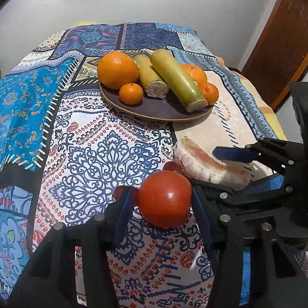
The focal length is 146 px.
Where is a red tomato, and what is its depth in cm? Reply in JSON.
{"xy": [164, 198], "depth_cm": 10.3}
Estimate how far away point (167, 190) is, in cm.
10.6
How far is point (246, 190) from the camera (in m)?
0.166
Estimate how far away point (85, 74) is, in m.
0.227
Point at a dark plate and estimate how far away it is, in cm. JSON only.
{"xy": [162, 111], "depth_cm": 20.4}
